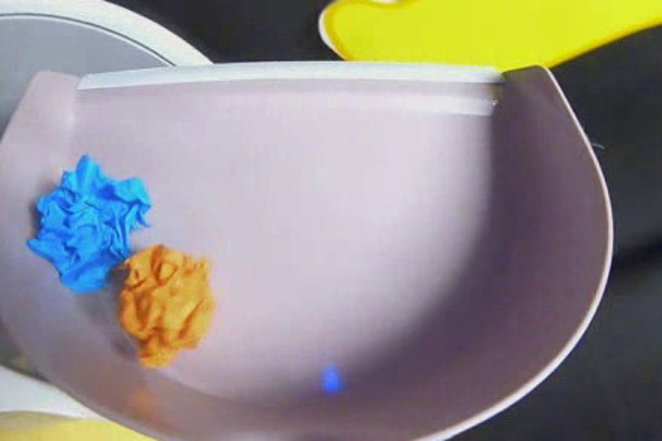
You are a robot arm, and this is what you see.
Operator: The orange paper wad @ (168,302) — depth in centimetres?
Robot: The camera is 14.6 centimeters from the orange paper wad @ (168,302).
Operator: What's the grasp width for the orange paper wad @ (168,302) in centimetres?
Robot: roughly 3.2 centimeters
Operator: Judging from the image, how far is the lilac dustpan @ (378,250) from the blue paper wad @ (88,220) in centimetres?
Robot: Roughly 10.1 centimeters.
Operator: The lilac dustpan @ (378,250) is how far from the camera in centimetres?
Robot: Roughly 16.3 centimeters.
